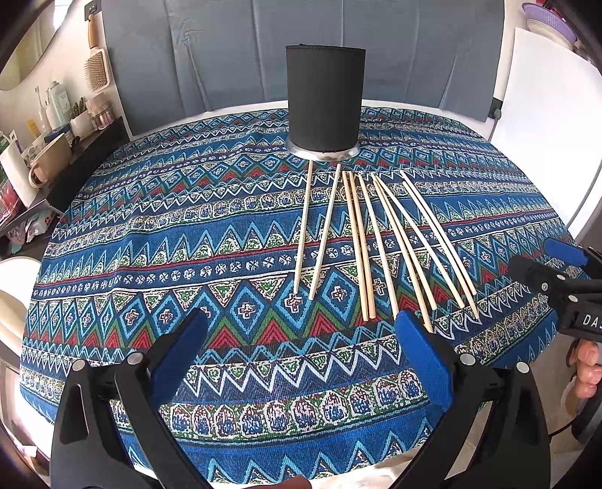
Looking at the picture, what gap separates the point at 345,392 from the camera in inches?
5.18

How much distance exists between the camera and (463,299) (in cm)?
17.2

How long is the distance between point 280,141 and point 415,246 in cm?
26.7

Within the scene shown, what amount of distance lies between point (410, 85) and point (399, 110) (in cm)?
12.2

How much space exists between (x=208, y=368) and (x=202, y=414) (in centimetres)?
3.6

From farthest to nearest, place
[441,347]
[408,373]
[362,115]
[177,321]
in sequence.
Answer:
[362,115] → [177,321] → [408,373] → [441,347]

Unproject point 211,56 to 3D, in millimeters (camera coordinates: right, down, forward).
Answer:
(-205, -435, 375)

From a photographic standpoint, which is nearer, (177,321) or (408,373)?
(408,373)

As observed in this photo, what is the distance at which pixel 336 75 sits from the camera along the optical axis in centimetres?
22.2

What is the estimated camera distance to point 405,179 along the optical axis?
27.8cm

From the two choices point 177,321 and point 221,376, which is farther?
point 177,321

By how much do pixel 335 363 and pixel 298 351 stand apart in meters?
0.028

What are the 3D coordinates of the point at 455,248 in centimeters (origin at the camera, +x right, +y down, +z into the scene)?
(16.6, 0.4, 20.9)

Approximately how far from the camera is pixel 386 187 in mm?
266

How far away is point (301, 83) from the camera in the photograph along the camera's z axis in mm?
239

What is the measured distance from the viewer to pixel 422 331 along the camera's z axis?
3.33 inches

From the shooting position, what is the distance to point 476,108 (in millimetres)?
523
